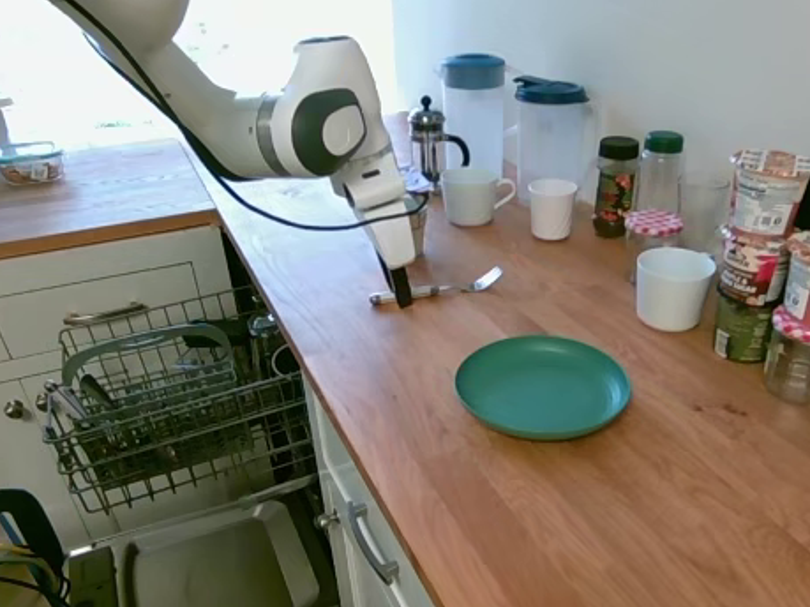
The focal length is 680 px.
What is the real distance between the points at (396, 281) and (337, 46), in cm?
28.9
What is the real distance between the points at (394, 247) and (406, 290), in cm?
11.3
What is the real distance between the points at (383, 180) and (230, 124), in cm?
17.2
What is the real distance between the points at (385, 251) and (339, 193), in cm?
9.5
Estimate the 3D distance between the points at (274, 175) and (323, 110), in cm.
9.6
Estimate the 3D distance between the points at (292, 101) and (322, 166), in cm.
6.9
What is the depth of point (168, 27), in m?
0.557
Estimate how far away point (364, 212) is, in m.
0.800
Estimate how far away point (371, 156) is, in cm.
80.6
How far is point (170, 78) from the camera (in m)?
0.672
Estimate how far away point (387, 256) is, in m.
0.817
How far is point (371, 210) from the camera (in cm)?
80.0
